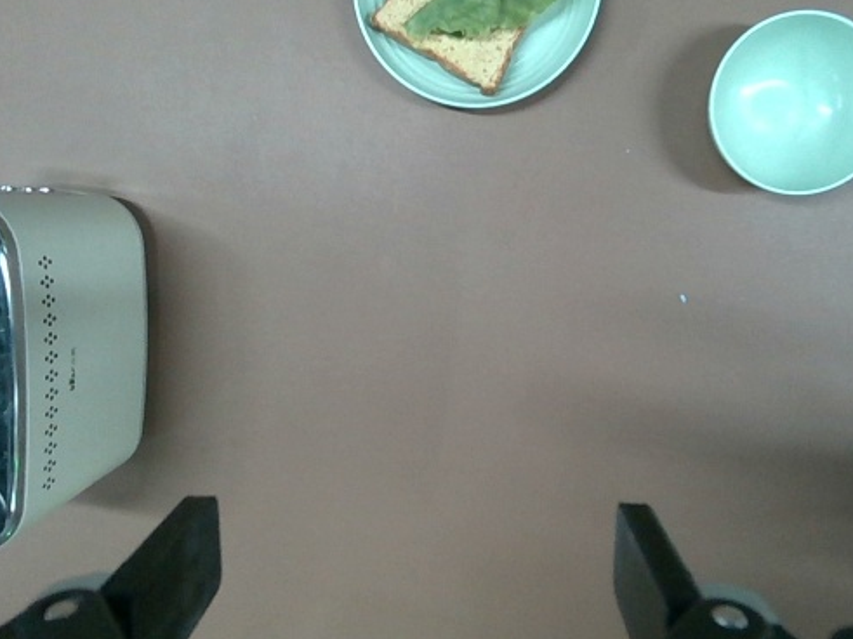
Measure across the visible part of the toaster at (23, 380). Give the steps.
Physical size ≈ 24.0 cm
Endpoints: (23, 186), (23, 527)
Size in pixels = 527 - 186 = 341 px
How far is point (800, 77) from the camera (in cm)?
53.4
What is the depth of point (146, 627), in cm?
11.6
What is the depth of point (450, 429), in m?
0.600
